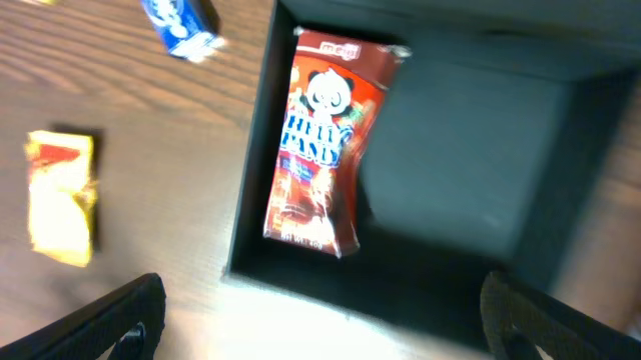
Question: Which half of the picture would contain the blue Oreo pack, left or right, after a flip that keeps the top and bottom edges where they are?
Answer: right

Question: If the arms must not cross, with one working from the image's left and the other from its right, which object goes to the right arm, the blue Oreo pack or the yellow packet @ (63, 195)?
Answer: the blue Oreo pack

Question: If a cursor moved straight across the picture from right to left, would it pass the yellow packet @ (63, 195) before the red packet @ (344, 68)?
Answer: no

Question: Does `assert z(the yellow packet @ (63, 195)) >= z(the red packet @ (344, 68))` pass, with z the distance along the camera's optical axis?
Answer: yes

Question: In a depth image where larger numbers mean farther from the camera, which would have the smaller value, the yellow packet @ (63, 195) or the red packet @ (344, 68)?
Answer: the red packet

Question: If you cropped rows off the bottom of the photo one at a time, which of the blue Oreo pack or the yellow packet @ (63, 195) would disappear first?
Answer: the yellow packet

